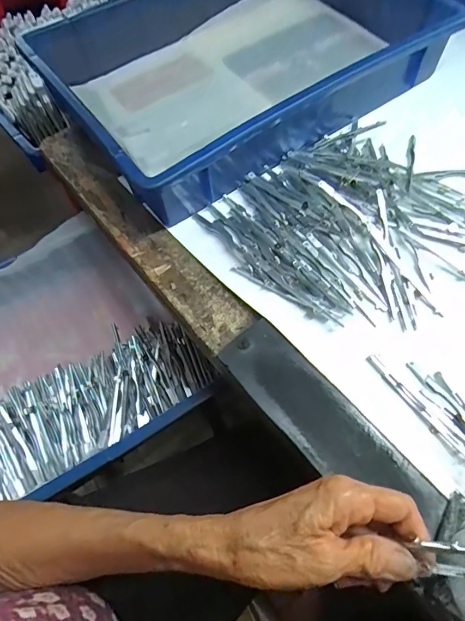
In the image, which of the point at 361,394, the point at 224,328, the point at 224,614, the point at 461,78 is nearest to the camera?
the point at 361,394

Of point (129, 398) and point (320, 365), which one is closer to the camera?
point (320, 365)

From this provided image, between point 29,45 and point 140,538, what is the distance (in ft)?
1.753

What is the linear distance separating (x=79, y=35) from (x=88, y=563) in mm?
542

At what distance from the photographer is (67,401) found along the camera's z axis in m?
0.456

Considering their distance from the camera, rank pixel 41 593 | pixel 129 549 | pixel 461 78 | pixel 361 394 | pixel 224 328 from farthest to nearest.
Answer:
pixel 461 78
pixel 224 328
pixel 361 394
pixel 41 593
pixel 129 549

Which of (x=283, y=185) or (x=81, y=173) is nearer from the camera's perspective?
(x=283, y=185)

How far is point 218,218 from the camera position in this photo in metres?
0.424

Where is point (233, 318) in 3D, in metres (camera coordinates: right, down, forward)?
(0.001, 0.008, 0.370)

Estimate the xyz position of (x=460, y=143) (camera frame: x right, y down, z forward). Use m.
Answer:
(0.333, -0.243, 0.589)

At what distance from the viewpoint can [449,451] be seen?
0.997 ft

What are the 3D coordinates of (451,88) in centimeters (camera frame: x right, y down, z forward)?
(28.9, -29.3, 53.4)

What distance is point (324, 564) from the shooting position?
0.201 meters

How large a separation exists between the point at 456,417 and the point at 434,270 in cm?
13.9

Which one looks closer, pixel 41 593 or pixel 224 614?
pixel 41 593

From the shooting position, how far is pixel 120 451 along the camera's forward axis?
0.427 metres

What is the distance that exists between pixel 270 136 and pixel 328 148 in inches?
3.29

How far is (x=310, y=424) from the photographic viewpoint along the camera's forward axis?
308 mm

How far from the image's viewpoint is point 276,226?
0.399 metres

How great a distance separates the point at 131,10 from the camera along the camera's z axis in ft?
1.704

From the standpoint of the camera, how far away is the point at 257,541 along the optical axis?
0.211 m

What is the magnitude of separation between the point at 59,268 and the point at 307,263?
356 mm

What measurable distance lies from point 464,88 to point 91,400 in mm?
619
